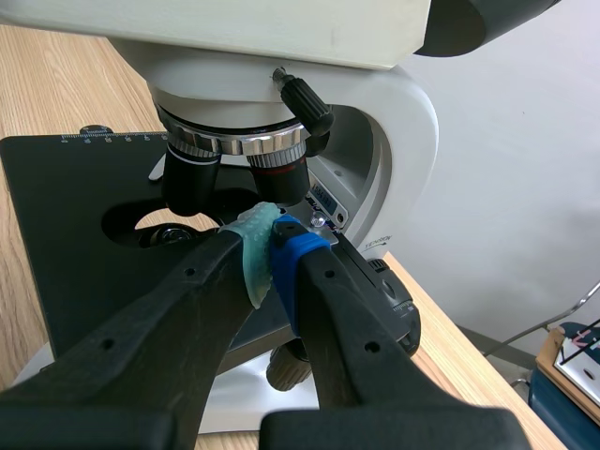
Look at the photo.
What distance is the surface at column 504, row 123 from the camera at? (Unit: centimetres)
Somewhere near 96.4 centimetres.
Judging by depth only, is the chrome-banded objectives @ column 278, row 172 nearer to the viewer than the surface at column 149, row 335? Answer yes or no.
No
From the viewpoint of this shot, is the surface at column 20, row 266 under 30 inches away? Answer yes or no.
Yes
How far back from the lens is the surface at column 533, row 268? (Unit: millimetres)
I'd estimate 1223 millimetres.
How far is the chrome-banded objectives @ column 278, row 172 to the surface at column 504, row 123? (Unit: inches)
Straight line: 39.0 inches.
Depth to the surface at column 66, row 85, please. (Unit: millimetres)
Close to 534 millimetres.
